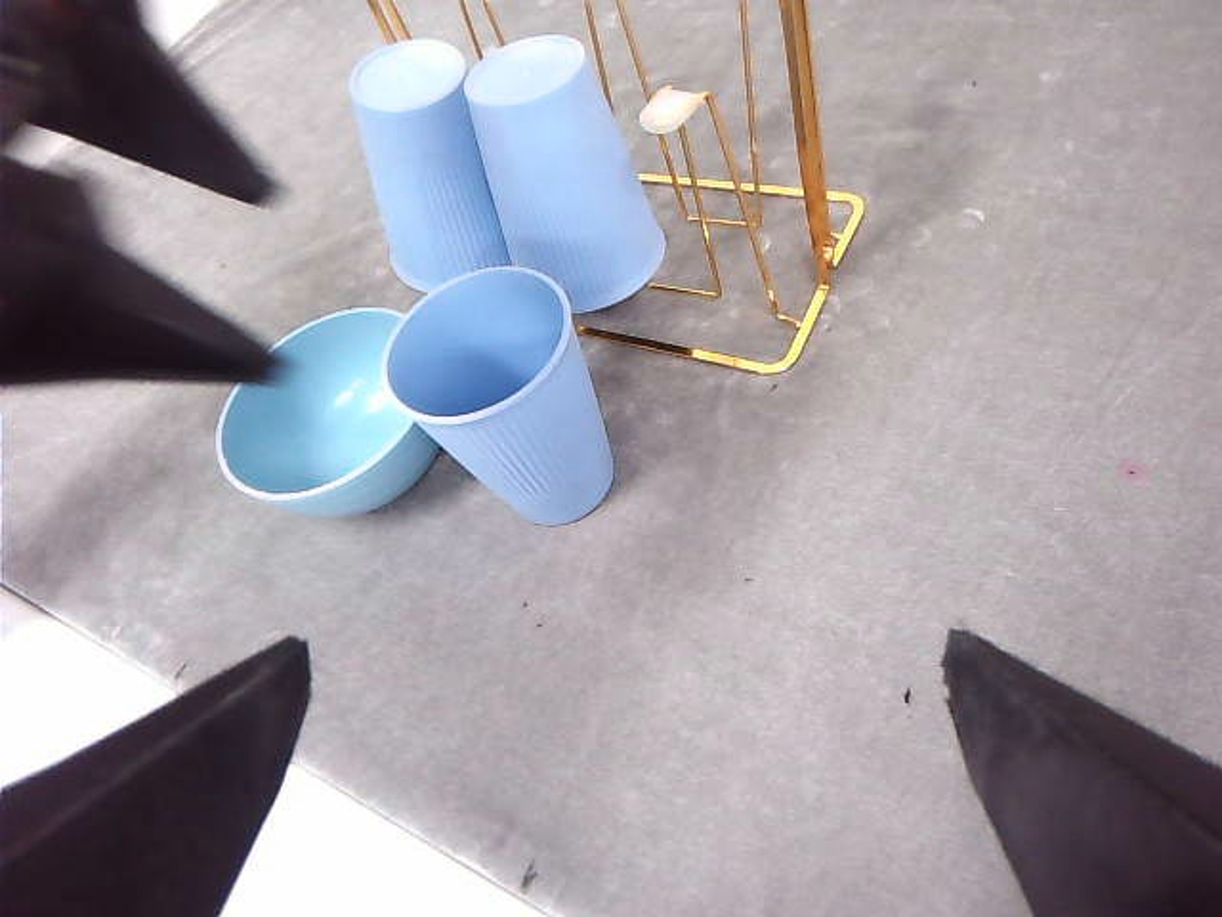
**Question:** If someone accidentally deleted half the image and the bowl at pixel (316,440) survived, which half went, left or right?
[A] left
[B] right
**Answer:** B

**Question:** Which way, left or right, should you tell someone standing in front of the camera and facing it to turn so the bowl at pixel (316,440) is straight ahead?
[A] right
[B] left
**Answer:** A

